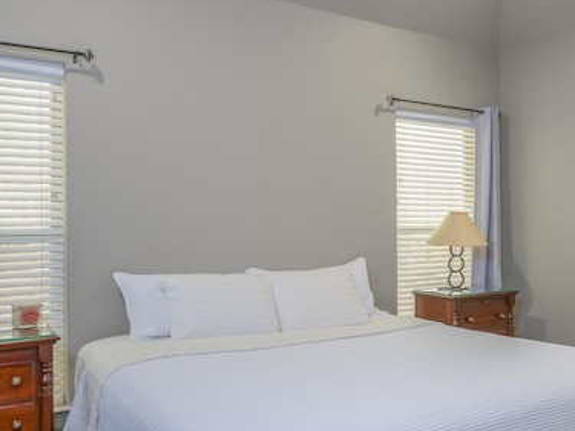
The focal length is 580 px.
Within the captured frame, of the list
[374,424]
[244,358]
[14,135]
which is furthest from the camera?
[14,135]

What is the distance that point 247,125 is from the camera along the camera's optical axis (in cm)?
361

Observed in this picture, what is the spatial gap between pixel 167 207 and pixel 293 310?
3.02ft

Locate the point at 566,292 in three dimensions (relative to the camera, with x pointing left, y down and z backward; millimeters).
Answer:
(-2090, 575, -4146)

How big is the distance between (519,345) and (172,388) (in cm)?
153

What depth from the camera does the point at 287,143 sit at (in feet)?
12.3

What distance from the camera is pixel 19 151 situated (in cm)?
306

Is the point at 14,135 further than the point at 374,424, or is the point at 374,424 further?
the point at 14,135

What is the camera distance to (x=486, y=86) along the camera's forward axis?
15.2 ft

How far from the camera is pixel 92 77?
10.5 feet

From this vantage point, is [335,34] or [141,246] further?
[335,34]

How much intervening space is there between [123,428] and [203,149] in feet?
5.92

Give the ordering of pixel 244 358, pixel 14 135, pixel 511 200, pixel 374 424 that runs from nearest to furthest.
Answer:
pixel 374 424 → pixel 244 358 → pixel 14 135 → pixel 511 200

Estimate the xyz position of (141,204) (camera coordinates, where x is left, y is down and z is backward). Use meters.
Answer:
(0.79, -0.06, -3.31)

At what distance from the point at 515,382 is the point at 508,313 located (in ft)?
7.76

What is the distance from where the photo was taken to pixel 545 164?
14.2 ft

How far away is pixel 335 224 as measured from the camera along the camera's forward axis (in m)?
3.91

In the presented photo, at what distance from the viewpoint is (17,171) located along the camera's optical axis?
306 cm

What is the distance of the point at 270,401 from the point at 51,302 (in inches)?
68.7

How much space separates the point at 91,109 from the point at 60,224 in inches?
24.4

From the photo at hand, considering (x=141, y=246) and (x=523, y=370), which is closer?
(x=523, y=370)

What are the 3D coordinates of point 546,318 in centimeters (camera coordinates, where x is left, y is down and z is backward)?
(-201, 80, -431)

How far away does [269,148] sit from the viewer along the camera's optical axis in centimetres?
368
